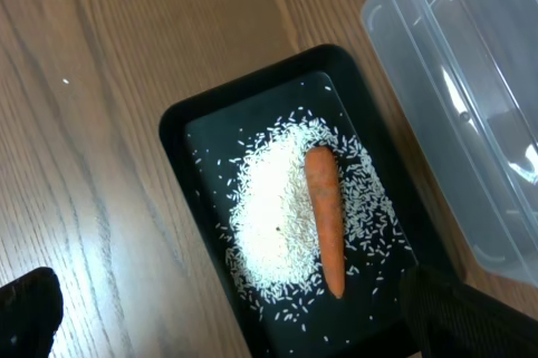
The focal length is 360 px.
end effector approach offset of the carrot at (322, 168) = 218 mm
the carrot at (322, 168) sideways distance from gripper = 83 mm to the right
fingertip approach distance the black tray at (230, 113) = 266 mm
